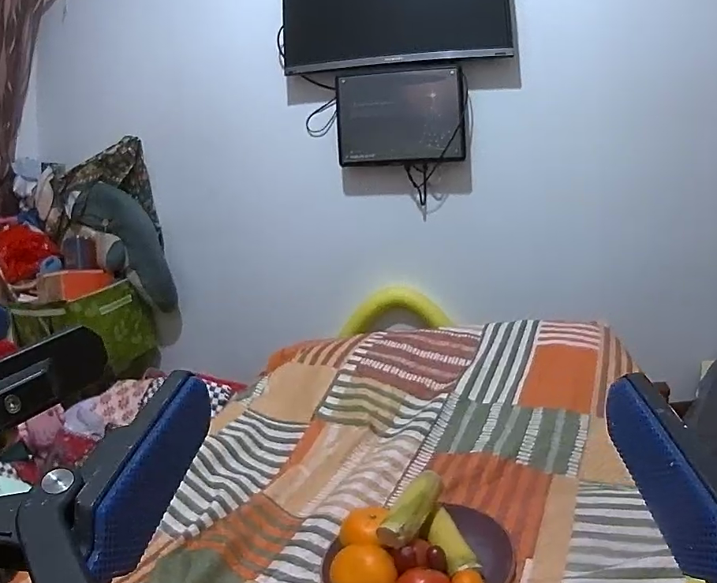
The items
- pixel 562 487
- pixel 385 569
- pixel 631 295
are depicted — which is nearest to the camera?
pixel 385 569

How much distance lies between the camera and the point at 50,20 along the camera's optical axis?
1.71 meters

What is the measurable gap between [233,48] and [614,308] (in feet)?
5.19

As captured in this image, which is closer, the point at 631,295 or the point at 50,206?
the point at 631,295

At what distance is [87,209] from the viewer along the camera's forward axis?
1.62 m

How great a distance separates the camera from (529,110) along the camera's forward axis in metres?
1.34

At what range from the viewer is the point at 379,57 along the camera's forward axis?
134.8 centimetres

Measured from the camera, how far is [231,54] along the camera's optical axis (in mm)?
1535

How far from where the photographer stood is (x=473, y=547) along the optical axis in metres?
0.45

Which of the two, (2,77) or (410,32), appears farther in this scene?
(2,77)

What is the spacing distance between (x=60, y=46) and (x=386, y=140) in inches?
64.45

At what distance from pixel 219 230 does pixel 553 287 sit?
117.1 cm

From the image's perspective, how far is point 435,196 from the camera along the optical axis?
1495 mm

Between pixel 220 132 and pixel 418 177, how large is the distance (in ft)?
2.37

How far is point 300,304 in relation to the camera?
171.7 cm

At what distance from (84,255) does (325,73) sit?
41.88 inches

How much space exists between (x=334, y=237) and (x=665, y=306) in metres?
1.14

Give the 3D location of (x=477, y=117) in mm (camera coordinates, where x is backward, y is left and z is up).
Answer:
(-1392, -359, 530)

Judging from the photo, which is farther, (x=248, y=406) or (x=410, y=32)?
(x=410, y=32)

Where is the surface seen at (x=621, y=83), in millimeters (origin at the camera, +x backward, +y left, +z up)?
(-1242, -801, 631)

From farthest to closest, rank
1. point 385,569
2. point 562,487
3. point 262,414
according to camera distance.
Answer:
point 262,414 > point 562,487 > point 385,569

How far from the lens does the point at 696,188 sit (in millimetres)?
1261

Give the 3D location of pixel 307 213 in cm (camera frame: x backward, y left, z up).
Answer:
(-161.8, 17.3, 25.9)
